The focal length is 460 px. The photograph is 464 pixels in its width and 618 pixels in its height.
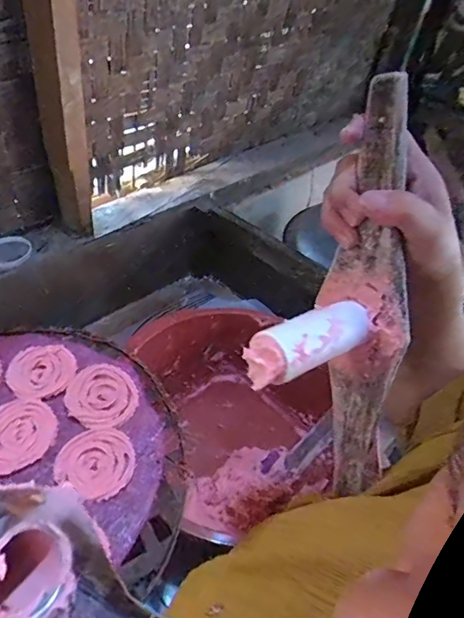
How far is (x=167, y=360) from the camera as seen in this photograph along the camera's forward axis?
78.3 cm

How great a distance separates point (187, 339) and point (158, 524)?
0.366 metres

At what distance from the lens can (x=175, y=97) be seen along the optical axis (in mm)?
1006

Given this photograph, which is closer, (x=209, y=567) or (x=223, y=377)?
(x=209, y=567)

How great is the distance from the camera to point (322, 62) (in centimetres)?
120.9

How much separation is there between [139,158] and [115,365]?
648 millimetres

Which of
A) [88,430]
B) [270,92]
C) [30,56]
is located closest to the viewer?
[88,430]

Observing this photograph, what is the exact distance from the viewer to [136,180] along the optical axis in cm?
108.4

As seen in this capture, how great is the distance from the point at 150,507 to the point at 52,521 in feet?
0.864

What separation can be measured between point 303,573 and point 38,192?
0.810 m

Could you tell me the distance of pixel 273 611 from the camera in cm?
31.2

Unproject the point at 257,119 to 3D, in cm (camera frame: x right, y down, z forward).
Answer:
(7.1, -52.4, 125.1)

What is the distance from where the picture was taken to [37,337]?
1.928ft

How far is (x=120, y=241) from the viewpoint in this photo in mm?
963

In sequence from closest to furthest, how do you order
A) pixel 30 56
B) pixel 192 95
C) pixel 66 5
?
pixel 66 5 < pixel 30 56 < pixel 192 95

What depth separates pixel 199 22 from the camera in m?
0.928

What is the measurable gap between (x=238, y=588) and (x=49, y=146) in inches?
30.34

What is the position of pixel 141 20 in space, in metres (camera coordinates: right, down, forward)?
(-0.170, -0.542, 0.829)

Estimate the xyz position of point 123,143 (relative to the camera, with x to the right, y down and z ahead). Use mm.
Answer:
(-240, -365, 986)

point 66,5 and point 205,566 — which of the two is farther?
point 66,5

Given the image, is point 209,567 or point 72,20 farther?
point 72,20

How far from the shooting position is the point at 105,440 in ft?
1.631

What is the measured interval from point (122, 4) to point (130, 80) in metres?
0.141
